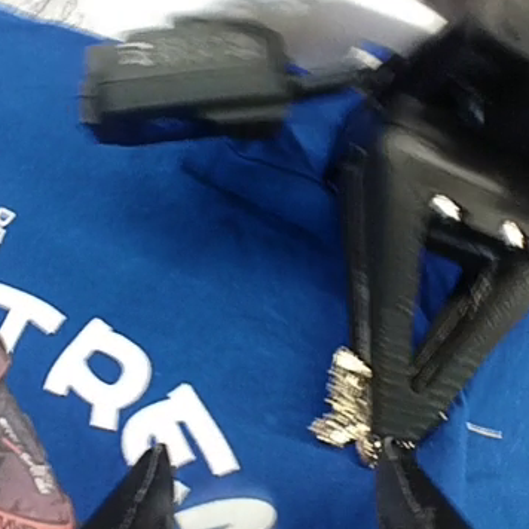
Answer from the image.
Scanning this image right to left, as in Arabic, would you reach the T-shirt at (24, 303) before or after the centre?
after
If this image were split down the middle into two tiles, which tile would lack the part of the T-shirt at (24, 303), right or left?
right
